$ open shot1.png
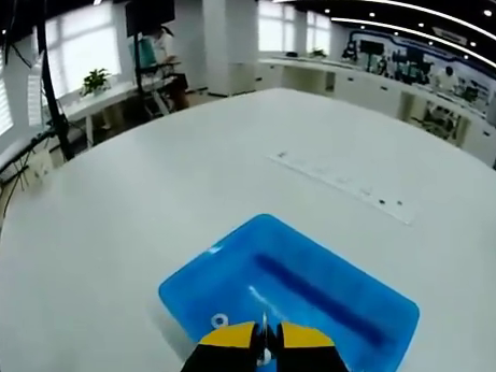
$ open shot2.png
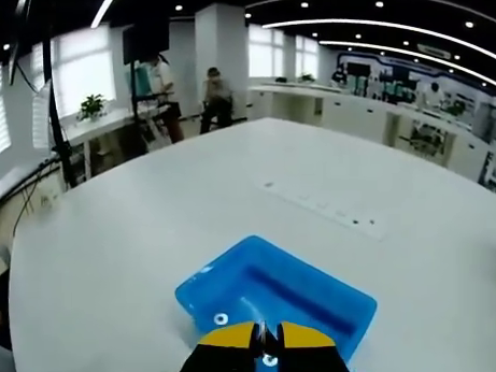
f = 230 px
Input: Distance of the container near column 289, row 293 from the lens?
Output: 24.1 cm
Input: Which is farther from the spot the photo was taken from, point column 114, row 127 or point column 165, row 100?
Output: point column 165, row 100
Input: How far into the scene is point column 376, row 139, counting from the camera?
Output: 209.4 cm
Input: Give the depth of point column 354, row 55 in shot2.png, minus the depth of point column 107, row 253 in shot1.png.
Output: 471.0 cm
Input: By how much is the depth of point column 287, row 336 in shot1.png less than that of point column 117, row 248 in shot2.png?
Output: 24.8 cm
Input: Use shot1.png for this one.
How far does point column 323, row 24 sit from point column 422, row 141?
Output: 626.3 cm
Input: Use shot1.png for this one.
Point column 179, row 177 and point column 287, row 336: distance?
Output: 33.0 cm
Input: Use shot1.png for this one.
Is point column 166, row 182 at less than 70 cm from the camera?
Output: yep
